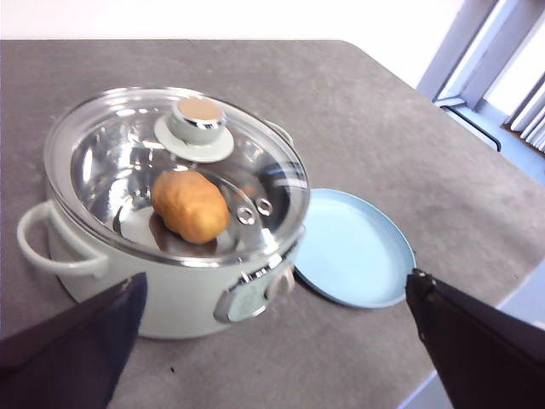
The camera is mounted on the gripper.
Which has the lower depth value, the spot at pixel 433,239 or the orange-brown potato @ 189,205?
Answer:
The orange-brown potato @ 189,205.
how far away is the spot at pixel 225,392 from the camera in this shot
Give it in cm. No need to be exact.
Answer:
36cm.
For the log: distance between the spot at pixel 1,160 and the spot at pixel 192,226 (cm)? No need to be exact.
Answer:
28cm.
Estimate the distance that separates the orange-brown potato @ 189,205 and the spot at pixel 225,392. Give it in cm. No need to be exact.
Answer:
18cm.
